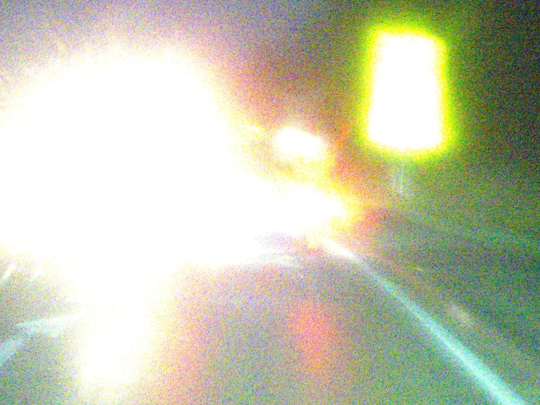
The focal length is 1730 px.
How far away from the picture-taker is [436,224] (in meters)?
56.3

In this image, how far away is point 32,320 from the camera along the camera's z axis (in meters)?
15.5

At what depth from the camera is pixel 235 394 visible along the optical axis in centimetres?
1110

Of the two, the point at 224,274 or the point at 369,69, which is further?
the point at 369,69

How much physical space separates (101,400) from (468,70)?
153 ft

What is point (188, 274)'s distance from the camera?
758 inches

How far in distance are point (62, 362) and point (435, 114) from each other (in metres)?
44.6

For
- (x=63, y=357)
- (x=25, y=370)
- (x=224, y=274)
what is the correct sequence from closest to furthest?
(x=25, y=370)
(x=63, y=357)
(x=224, y=274)

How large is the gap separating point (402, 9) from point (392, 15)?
0.39 metres

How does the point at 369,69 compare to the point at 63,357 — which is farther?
the point at 369,69

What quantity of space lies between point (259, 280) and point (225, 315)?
54cm

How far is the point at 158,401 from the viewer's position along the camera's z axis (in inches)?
422

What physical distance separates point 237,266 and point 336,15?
124 feet

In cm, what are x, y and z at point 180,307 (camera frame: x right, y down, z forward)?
(-99, 115, 1920)

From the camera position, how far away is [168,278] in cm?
1926

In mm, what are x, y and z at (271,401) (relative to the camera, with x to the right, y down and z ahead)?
(9, 1239, 10865)

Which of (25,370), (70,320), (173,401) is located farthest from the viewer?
(70,320)

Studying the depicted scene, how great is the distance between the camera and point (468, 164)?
56.2 meters

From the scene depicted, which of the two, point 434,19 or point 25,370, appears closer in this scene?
point 25,370

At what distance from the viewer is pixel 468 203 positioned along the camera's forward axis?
56.2 meters

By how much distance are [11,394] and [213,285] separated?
8249mm

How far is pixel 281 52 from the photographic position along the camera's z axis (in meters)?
56.4

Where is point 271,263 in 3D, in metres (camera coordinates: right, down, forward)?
(0.02, 0.67, 19.24)
